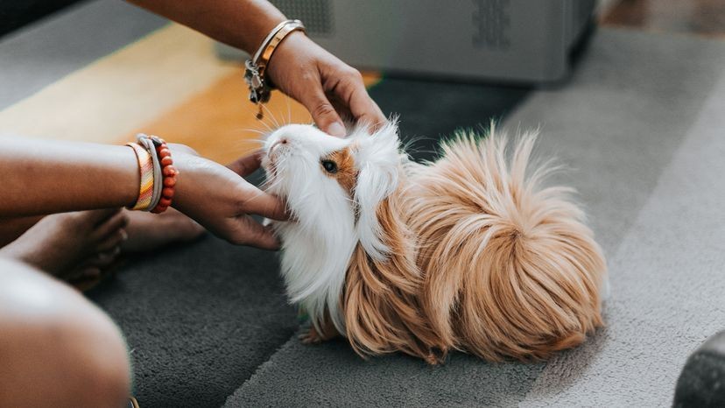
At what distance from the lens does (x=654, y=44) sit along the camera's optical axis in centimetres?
193

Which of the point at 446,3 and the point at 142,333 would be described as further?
the point at 446,3

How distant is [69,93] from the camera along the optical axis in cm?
184

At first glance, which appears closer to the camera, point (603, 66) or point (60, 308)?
point (60, 308)

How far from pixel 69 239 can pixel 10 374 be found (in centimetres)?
54

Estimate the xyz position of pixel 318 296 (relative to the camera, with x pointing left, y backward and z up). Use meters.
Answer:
(0.05, -0.92, -0.11)

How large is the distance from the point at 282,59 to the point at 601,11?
143cm

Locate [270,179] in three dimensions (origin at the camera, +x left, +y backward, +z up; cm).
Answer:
(11, -90, 3)

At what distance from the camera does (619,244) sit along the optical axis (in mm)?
1171

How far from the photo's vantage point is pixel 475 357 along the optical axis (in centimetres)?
94

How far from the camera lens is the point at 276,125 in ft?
3.19

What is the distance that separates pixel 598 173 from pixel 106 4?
62.6 inches

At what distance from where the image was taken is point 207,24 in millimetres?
1071

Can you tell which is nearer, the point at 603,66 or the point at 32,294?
the point at 32,294

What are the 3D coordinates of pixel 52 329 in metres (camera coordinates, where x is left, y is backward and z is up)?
(0.23, -0.55, -0.09)

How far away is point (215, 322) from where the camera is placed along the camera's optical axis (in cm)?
107

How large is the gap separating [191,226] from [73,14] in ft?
3.98

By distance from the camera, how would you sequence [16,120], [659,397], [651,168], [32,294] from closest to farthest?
[32,294] < [659,397] < [651,168] < [16,120]

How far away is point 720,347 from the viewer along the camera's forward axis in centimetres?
64

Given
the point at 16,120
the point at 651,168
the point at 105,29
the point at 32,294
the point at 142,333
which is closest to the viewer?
the point at 32,294

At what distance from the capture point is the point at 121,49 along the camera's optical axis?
206 centimetres

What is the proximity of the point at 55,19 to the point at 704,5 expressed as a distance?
6.04 ft

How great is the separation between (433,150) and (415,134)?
0.30 ft
